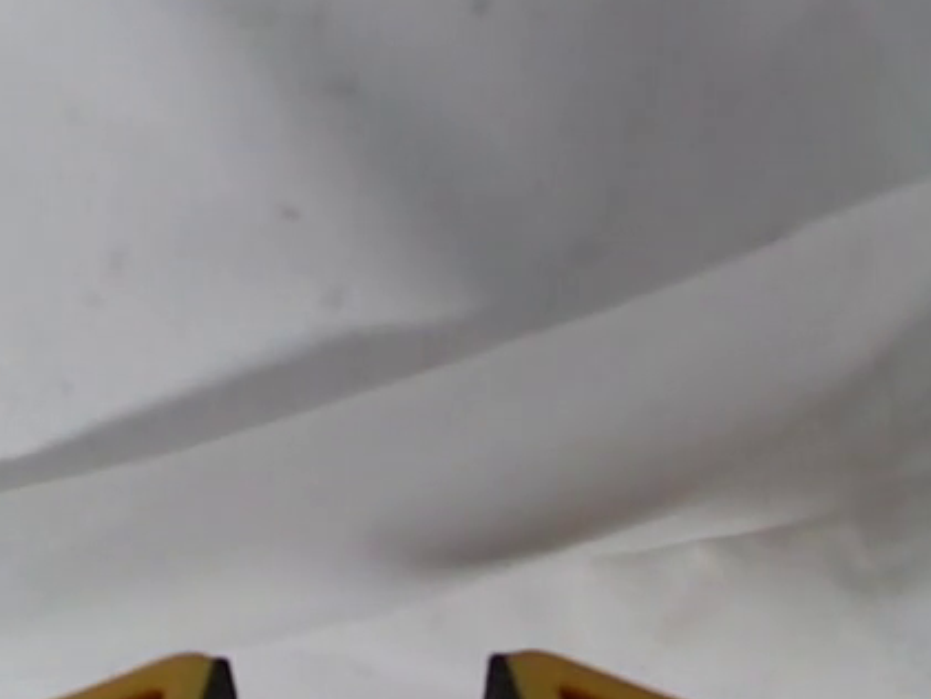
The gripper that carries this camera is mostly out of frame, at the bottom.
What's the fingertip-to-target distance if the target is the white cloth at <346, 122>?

Looks like 7.7 centimeters.

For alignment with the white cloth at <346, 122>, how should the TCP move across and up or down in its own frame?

The gripper should go 0.7 centimeters to the left and 3.8 centimeters up.

